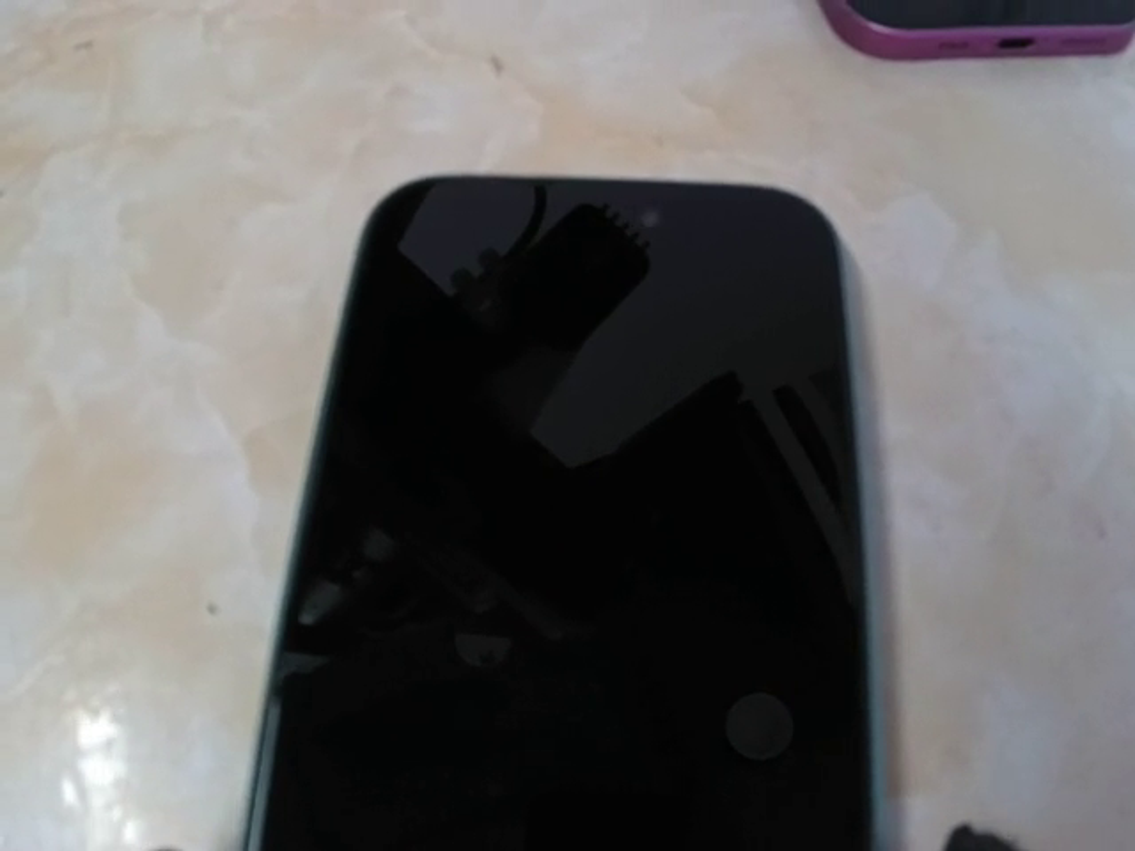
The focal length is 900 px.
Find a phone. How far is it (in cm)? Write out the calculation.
Location: (577, 616)
Edges: (302, 514), (866, 514)
Apparent span = 866 - 302 = 564 px
Real span ≈ 7.2 cm
Depth = focal length · real span / apparent span = 900 · 7.2 / 564 = 11.5 cm
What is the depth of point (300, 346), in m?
0.133
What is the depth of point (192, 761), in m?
0.104
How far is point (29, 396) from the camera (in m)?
0.131
